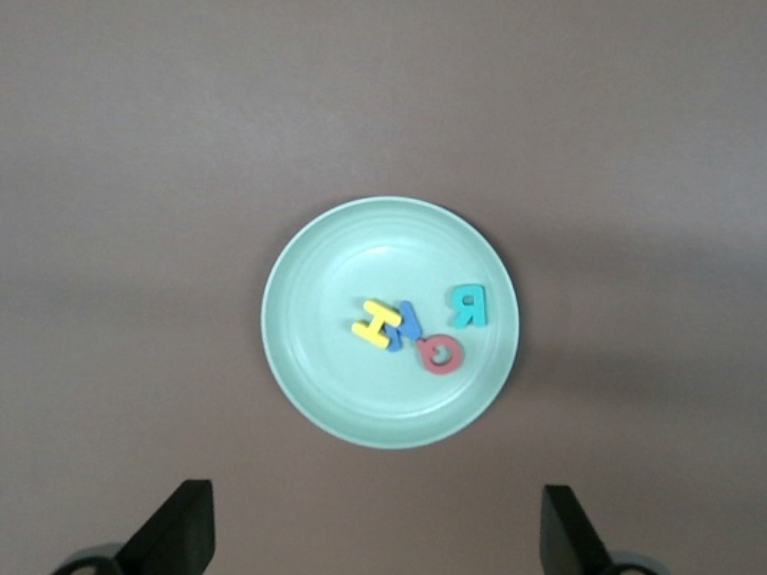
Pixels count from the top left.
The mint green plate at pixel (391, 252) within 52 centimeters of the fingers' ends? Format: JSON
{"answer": true}

